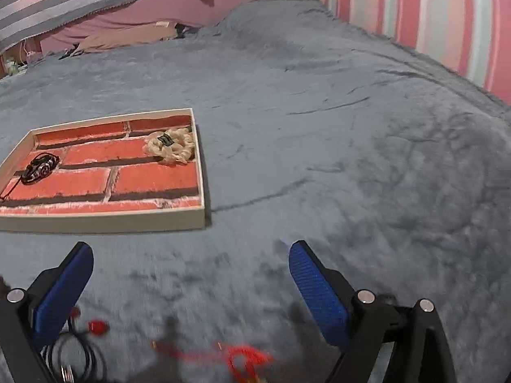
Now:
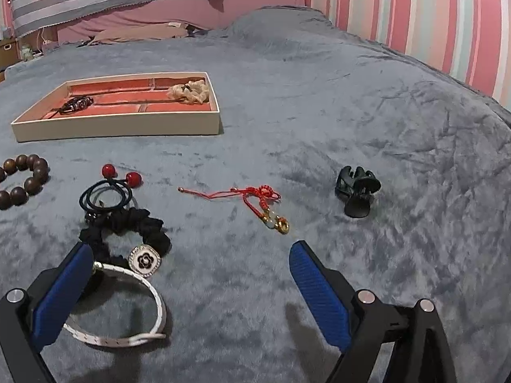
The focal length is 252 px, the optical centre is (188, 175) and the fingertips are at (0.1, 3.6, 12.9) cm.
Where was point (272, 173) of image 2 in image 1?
[270, 309]
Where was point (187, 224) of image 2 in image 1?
out of view
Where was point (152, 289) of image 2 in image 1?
out of view
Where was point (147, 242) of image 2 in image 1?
out of view
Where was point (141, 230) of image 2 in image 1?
out of view
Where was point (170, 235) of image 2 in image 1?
out of view
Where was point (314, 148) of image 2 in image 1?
[328, 248]
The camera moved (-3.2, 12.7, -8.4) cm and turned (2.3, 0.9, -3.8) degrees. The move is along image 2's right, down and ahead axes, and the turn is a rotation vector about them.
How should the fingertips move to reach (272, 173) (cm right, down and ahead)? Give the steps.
Same point in image 1: (270, 309)
Lens distortion: too large to triangulate
Depth by eye ≈ 26.3 cm
Right of the camera ≈ 9.1 cm
Down from the camera ≈ -0.3 cm
From the fingertips = (right, down, depth) - fingertips = (9.1, -0.3, 26.3) - (0.1, 3.6, 12.9) = (9.0, -3.9, 13.4) cm
Between the fingers? no
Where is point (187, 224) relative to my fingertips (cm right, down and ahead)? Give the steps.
Same point in image 1: out of view, so can't triangulate
Depth by eye ≈ 21.1 cm
Right of the camera = (x - centre x) · depth / focal length = (187 - 188) · 21.1 / 252 = -0.1 cm
Down from the camera = (y - centre y) · depth / focal length = (224 - 175) · 21.1 / 252 = 4.1 cm
From the fingertips = (right, down, depth) - fingertips = (-0.1, 4.1, 21.1) - (0.1, 3.6, 12.9) = (-0.2, 0.5, 8.2) cm
Between the fingers? no
